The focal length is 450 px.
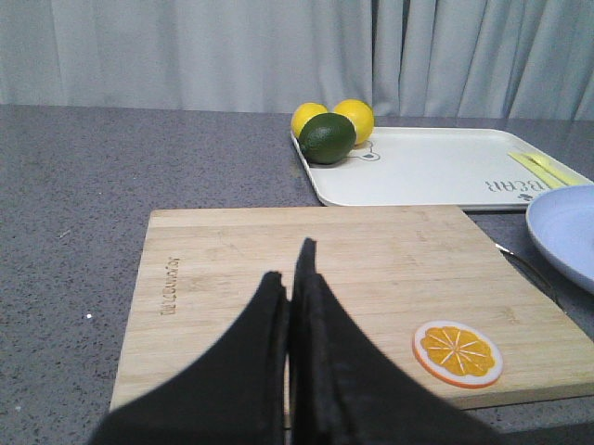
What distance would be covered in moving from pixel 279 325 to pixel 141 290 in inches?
10.53

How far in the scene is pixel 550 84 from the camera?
886 mm

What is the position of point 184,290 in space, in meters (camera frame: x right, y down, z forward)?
(-0.086, 0.067, 0.346)

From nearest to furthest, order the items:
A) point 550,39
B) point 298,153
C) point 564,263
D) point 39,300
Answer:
point 39,300 < point 564,263 < point 298,153 < point 550,39

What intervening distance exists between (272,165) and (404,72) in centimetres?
36.5

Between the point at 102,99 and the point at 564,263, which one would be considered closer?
the point at 564,263

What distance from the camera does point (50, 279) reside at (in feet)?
1.218

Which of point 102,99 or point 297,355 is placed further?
point 102,99

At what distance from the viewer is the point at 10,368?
292 mm

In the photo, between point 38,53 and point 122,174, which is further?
point 38,53

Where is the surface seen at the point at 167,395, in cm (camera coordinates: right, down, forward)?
(-1.8, 2.7, 6.4)

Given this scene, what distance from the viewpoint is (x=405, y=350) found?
0.310 m

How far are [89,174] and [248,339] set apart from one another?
520mm

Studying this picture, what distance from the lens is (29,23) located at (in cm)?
68.5

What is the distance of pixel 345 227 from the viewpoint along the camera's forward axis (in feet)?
1.467

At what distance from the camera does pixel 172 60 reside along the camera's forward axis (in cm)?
75.0

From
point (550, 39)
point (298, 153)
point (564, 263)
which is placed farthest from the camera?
point (550, 39)

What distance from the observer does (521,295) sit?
0.375 metres

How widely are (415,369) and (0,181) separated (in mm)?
481

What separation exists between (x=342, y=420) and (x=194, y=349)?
253 millimetres

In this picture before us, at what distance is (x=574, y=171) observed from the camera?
0.636 meters

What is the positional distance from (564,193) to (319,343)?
0.523m

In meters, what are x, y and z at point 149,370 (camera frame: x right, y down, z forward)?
(-0.090, 0.102, 0.278)
